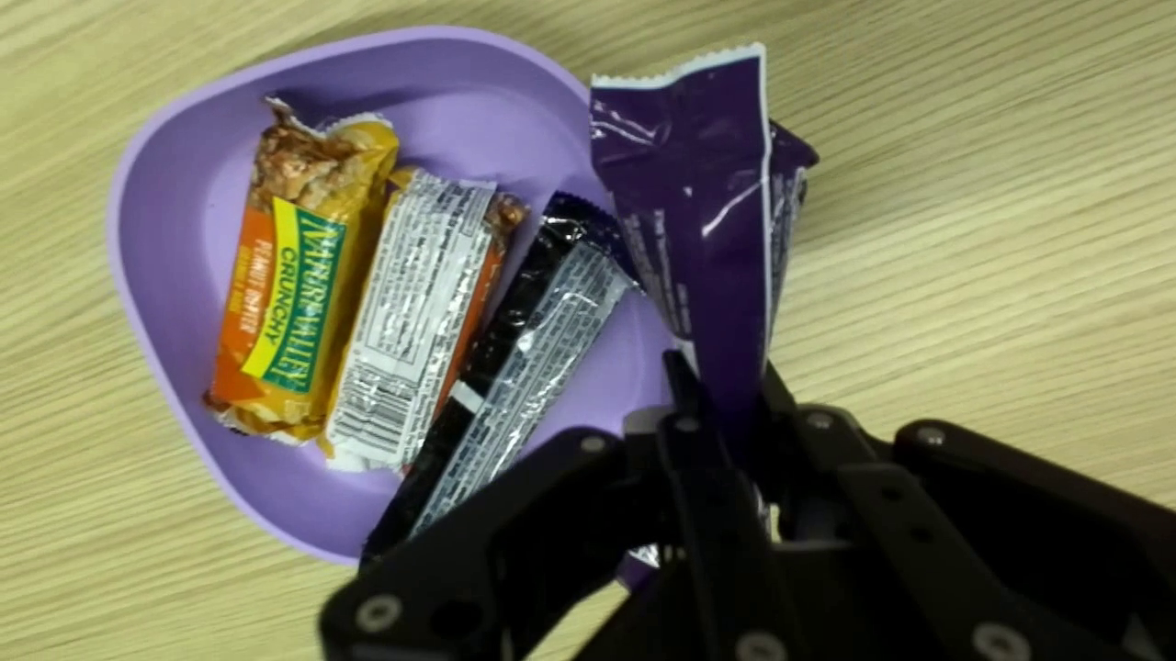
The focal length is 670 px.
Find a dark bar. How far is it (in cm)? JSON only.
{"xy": [527, 366], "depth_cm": 23.3}
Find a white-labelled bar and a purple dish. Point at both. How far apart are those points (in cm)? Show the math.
White-labelled bar: at (413, 316), depth ≈ 22.6 cm
Purple dish: at (468, 120), depth ≈ 23.2 cm
Offset across the image ≈ 7.0 cm
Depth offset = 23.2 − 22.6 = 0.6 cm
Straight-line distance = √(offset across the image² + depth offset²) = √(7.0² + 0.6²) = 7.0 cm
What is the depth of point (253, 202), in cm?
21.8
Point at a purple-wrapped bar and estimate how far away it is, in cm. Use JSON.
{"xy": [694, 202], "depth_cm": 12.5}
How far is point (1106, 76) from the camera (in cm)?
21.6
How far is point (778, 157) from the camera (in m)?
0.124
